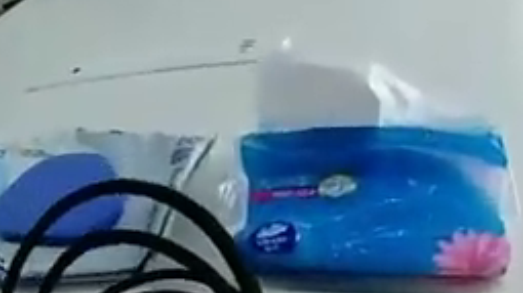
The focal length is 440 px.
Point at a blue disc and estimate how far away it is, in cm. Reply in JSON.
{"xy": [60, 175], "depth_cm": 28.7}
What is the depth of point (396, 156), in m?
0.20
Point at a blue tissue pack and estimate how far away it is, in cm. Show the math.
Location: (347, 199)
Endpoints: (375, 128), (375, 275)
Size in the image = 275 - 128 = 147 px
True size ≈ 7.1 cm
Depth = focal length × true size / size in the image = 440 × 7.1 / 147 = 21.3 cm
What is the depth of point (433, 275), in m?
0.19
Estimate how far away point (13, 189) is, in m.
0.29
